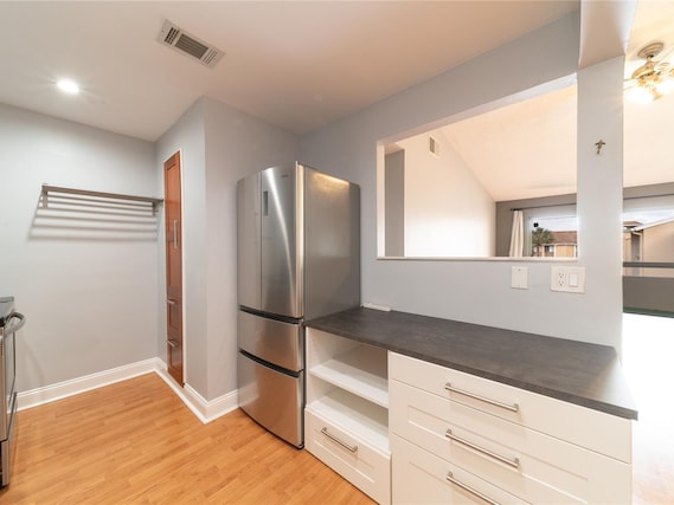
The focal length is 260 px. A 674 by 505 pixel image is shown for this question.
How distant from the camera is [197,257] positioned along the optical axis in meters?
2.04

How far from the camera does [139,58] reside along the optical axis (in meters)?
1.56

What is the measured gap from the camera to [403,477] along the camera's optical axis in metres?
1.16

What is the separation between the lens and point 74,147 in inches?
90.9

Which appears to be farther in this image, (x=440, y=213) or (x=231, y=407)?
(x=440, y=213)

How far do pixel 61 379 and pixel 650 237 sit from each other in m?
7.82

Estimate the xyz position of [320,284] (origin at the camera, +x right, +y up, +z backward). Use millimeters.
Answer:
(-112, -216, -1739)

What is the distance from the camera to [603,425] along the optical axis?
2.34 ft

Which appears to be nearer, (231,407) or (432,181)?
(231,407)

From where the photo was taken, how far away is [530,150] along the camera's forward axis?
3.38 m

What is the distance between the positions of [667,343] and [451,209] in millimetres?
2924

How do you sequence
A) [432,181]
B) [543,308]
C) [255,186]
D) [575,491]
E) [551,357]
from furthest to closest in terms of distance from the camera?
[432,181] → [255,186] → [543,308] → [551,357] → [575,491]

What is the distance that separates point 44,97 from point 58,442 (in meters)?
2.43

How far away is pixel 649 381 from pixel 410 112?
316 cm

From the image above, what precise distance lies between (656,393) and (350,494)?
2705 millimetres

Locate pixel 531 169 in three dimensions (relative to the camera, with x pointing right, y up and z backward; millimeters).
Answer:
(3006, 1284, -3925)

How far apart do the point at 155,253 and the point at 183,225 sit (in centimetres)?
88

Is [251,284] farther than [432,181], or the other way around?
[432,181]

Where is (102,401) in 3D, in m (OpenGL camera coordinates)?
(-1.96, -1.24, -2.18)

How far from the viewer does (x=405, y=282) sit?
1825 mm

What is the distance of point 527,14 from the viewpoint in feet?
4.09

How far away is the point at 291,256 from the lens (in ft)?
5.31

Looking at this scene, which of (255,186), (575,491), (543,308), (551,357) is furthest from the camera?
(255,186)
